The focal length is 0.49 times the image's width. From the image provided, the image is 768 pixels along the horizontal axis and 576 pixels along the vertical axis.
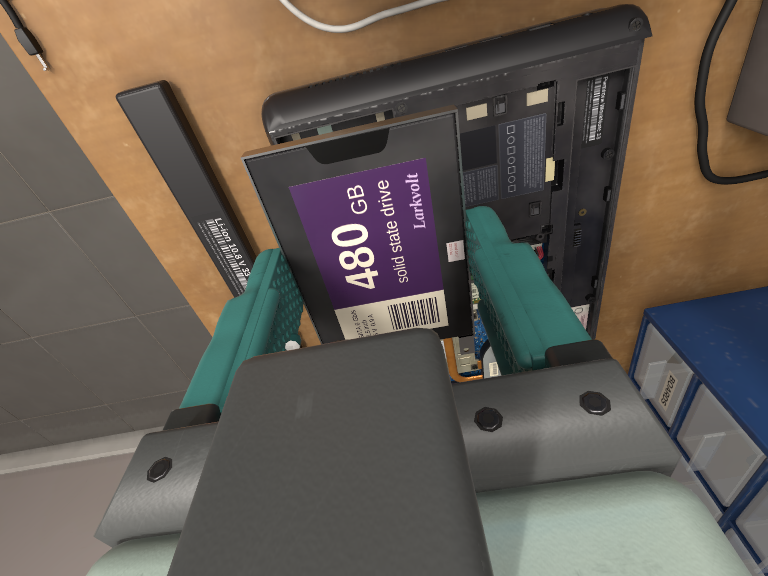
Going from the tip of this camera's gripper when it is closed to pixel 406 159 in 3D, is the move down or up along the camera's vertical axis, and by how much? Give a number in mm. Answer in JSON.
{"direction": "up", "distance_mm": 31}

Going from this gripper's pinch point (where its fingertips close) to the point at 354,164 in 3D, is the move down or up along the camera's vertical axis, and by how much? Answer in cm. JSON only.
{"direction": "up", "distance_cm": 2.9}

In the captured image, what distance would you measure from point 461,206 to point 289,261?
0.227 feet

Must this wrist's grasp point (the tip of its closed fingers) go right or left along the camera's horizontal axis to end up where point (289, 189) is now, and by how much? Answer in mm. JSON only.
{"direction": "left", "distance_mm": 31}

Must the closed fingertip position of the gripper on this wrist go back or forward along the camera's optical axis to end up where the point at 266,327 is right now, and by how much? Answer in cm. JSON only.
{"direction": "back", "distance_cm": 4.0}

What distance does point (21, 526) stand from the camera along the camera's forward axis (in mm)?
1492

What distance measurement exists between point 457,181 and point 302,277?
7.1cm

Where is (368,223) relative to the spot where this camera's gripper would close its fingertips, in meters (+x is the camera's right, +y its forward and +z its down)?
(-0.004, -0.014, -0.012)

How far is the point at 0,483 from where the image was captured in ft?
5.506

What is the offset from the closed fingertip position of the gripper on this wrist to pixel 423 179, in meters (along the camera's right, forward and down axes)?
(0.016, -0.024, -0.025)

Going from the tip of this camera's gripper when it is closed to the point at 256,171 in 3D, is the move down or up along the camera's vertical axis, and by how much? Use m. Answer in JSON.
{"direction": "up", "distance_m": 0.027}

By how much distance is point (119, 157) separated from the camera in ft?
0.875

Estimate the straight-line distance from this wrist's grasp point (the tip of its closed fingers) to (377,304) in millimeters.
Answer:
22

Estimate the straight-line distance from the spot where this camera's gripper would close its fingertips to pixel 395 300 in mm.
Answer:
21

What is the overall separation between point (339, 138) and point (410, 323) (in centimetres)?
8.6

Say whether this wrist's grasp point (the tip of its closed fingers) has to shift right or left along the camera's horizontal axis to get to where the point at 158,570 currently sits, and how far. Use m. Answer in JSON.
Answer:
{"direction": "left", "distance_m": 0.031}

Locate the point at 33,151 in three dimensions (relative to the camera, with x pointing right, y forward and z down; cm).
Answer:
(-88.9, 98.0, -34.6)

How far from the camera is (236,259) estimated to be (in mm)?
305

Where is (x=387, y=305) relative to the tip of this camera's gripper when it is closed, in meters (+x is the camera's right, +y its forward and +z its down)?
(0.004, 0.011, 0.020)

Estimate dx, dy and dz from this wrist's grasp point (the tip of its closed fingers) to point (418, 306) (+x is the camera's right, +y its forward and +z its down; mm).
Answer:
(17, 12, 21)
